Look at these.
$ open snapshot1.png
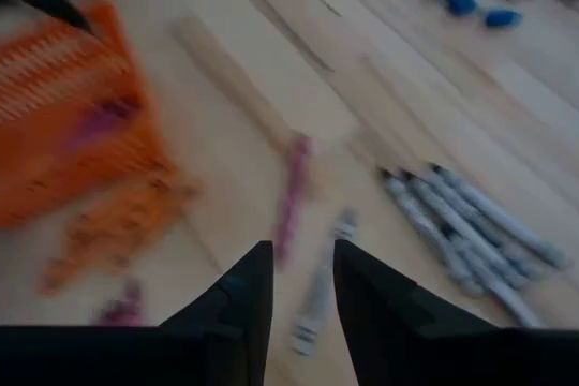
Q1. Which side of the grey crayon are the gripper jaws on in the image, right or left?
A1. left

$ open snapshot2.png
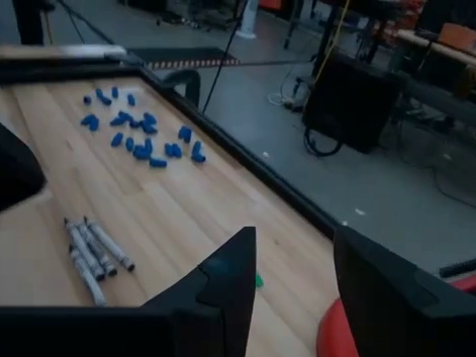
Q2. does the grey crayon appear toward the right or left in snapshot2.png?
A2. left

